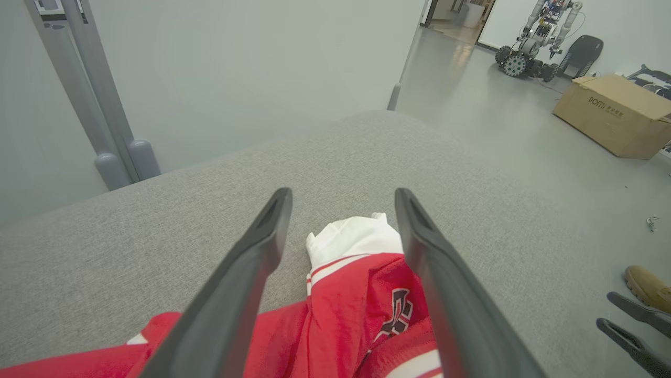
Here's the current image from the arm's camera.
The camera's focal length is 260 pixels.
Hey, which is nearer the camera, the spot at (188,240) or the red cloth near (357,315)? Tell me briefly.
Going with the red cloth near (357,315).
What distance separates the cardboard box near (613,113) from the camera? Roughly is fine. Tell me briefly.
Maybe 161 centimeters.
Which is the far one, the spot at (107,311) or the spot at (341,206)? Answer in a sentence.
I think the spot at (341,206).
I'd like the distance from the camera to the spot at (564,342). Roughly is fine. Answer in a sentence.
Its depth is about 24 centimeters.
